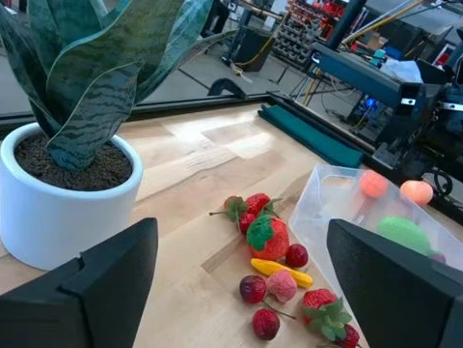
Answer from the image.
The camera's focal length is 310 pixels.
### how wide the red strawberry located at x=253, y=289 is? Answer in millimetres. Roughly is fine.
26mm

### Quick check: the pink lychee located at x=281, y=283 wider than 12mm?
yes

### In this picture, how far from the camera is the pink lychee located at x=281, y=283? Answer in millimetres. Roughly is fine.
310mm

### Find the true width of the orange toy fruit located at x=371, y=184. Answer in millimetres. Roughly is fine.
47mm

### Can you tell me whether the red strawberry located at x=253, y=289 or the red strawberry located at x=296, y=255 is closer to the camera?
the red strawberry located at x=253, y=289

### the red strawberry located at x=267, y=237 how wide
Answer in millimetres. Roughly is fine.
45mm

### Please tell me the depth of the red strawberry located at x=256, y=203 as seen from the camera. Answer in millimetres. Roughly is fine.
408mm

